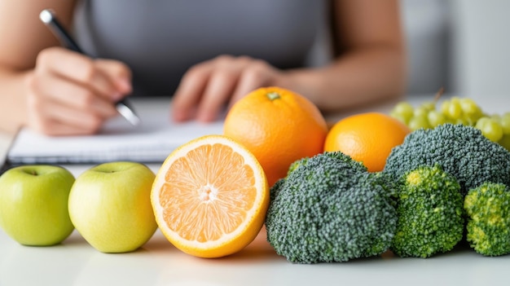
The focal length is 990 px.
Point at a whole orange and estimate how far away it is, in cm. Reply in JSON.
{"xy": [276, 128], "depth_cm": 69.7}
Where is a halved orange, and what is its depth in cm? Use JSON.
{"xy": [211, 197], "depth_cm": 63.8}
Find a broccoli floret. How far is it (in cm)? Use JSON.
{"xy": [329, 212], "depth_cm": 61.0}
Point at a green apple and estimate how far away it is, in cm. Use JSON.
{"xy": [114, 206], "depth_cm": 63.5}
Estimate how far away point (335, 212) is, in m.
0.609
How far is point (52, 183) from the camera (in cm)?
66.4
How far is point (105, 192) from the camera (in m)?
0.635
